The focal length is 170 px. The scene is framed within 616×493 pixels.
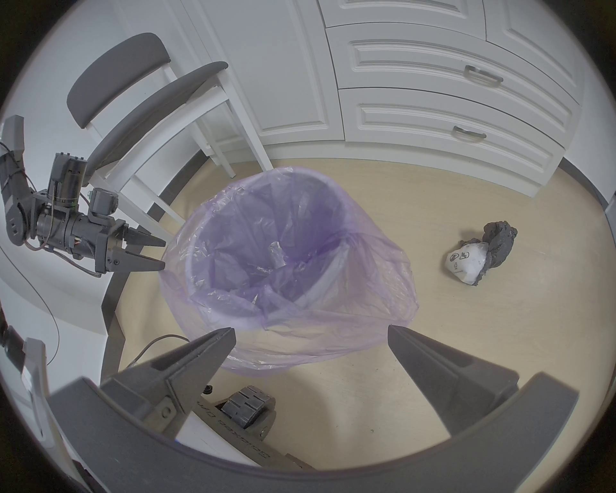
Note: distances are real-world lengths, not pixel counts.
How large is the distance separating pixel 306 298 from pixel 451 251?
41.6 cm

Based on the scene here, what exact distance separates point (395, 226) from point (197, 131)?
3.309 ft

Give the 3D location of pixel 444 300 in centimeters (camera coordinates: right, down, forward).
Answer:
(29.9, 11.8, 29.4)

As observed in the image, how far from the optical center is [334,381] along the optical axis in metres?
0.278

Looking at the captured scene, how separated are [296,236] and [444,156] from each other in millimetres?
570

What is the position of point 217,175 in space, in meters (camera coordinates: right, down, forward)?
(-0.510, -0.400, 0.820)

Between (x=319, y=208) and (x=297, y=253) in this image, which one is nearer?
(x=319, y=208)

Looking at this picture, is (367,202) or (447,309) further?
(367,202)

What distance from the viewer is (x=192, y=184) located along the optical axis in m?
0.872

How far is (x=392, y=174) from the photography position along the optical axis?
507mm

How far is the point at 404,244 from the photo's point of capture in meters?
0.383

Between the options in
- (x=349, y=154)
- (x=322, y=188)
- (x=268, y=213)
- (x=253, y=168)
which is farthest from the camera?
(x=253, y=168)

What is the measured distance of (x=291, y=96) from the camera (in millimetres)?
427

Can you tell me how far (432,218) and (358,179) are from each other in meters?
0.269

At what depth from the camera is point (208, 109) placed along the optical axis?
0.262 metres

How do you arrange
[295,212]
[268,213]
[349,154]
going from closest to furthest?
[295,212] → [268,213] → [349,154]

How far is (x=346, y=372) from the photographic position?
281mm

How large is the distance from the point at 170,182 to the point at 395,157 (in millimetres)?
1208

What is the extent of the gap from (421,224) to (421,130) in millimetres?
297

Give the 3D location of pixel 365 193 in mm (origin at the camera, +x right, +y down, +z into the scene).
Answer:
(180, -169, 494)

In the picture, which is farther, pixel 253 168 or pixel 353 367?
pixel 253 168

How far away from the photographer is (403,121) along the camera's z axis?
0.381m

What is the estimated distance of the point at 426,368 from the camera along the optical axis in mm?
53
